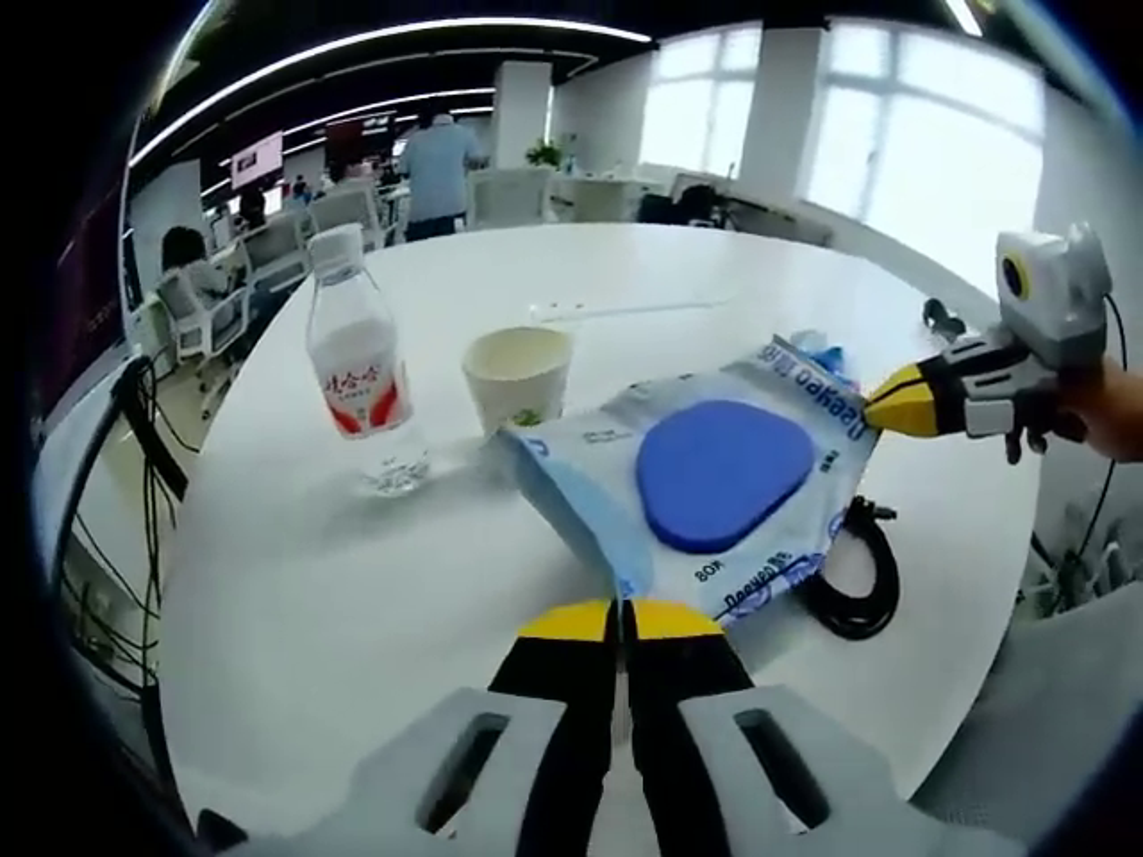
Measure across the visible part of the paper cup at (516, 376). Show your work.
Real size ~ 6.1 cm
Endpoints: (468, 386), (566, 367)
Size in the image = sqrt((566 - 468)**2 + (386 - 367)**2) = 100 px
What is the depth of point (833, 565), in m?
0.224
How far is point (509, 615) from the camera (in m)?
0.188
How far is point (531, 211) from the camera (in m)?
1.823
